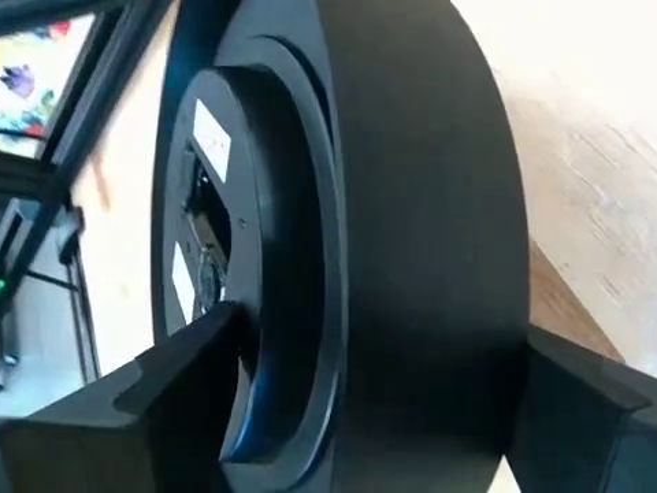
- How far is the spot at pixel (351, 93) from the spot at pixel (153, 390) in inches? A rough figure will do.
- My estimate is 2 inches.
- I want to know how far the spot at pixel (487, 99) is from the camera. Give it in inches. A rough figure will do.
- I'd say 3 inches.
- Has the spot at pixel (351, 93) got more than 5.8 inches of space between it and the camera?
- No.
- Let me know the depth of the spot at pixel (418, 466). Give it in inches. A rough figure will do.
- Its depth is about 3 inches.
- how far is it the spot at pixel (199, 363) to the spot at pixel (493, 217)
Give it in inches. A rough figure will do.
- About 2 inches.
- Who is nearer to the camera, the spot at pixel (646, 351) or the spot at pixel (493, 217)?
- Should be the spot at pixel (493, 217).
